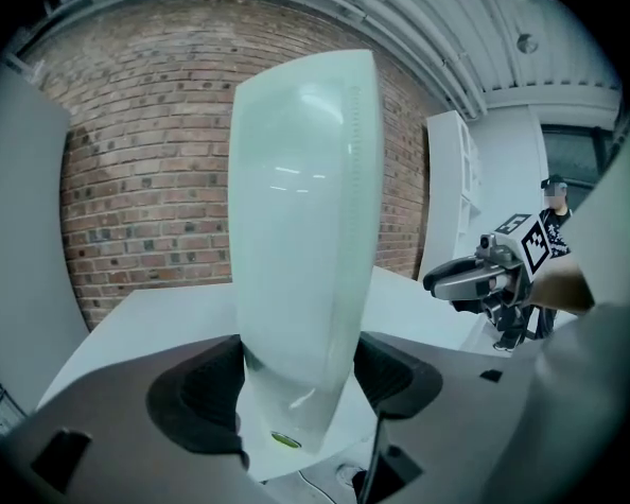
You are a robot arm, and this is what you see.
### Which one is less deep in the scene, point (430,238) or point (186,280)?
Point (186,280).

### What depth does the camera see point (191,290) at?
Approximately 0.492 m.

### Is point (434,171) nearer the camera than point (308,367), or is it the reverse?
Point (308,367).

### Do you think point (421,220) or point (312,396) is closer to the camera?
Point (312,396).

### Please give distance of point (434,171) from point (308,367).
Approximately 1.526 m.

### How far are point (421,220) and point (312,396) from each other?
Approximately 1.488 m.

### what is distance between point (430,238) and point (186,280)
Approximately 1.577 m.

